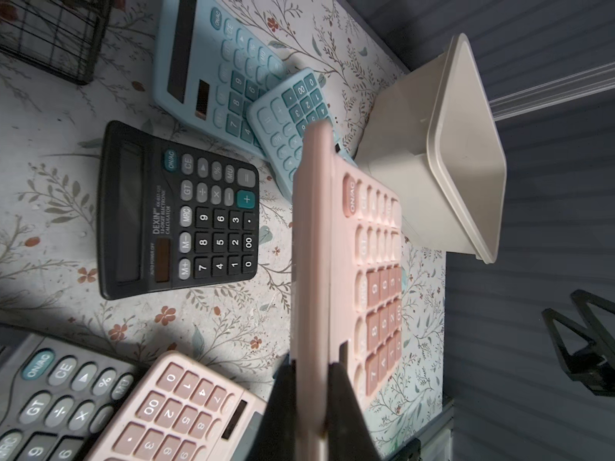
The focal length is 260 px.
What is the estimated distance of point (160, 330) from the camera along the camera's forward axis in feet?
0.766

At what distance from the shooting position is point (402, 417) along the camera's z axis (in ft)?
1.664

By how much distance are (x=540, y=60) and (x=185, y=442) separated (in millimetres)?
819

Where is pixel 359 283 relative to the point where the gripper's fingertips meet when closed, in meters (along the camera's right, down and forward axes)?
(0.024, -0.027, 0.026)

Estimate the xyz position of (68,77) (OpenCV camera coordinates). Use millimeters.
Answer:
(-175, -105, 189)

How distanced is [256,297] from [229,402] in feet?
0.321

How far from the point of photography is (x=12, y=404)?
6.18 inches

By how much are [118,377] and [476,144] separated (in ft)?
1.946

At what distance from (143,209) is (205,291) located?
0.098 meters

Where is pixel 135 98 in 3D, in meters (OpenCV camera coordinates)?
(-0.148, -0.107, 0.222)

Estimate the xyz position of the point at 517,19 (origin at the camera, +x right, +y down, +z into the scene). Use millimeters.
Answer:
(366, -344, 449)

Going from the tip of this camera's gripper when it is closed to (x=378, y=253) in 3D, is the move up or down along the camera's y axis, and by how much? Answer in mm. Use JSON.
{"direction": "up", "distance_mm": 38}

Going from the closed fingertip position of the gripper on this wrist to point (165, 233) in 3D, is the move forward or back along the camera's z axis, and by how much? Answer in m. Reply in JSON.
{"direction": "forward", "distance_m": 0.118}

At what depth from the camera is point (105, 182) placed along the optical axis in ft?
0.566

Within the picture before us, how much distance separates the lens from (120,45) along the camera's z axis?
0.707 feet

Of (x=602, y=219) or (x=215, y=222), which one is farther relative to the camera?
(x=602, y=219)

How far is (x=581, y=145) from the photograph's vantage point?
0.559m

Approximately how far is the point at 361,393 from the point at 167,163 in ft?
0.683

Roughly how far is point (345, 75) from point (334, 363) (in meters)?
0.424

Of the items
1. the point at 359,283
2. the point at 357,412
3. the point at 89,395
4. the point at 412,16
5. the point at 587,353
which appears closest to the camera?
the point at 357,412

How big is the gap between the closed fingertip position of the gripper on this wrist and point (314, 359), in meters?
0.025

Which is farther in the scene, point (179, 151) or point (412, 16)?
point (412, 16)

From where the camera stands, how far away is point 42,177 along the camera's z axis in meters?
0.184

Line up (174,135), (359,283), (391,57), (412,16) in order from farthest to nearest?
(391,57), (412,16), (174,135), (359,283)

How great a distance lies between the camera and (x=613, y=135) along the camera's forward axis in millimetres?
526

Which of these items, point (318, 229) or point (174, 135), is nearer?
point (318, 229)

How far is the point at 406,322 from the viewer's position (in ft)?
1.716
